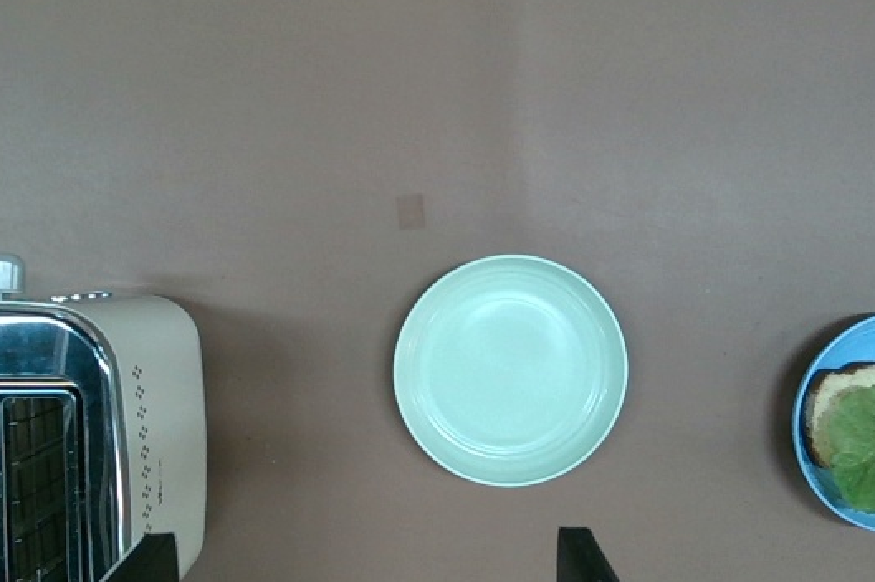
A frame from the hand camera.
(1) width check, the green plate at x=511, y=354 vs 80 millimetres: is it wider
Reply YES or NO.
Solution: YES
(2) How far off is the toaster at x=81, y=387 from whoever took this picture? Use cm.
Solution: 37.7 centimetres, roughly.
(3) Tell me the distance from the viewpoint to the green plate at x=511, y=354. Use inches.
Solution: 21.9 inches.
